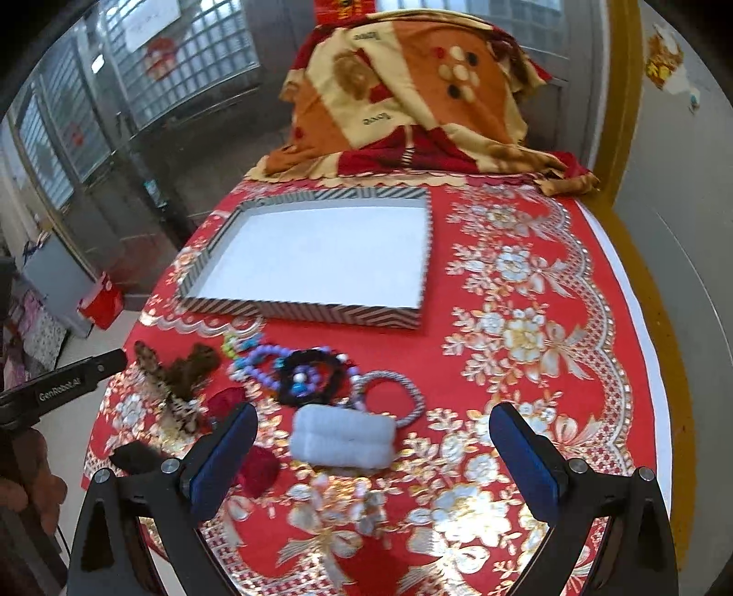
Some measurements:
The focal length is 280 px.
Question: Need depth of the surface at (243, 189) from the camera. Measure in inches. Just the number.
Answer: 21.7

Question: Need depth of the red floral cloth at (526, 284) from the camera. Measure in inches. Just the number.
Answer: 11.8

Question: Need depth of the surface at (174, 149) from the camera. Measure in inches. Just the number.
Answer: 29.4

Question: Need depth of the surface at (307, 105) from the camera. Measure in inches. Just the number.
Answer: 19.1

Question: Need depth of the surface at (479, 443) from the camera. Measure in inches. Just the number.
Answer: 8.4

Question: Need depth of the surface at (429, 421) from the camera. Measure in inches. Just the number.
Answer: 9.2

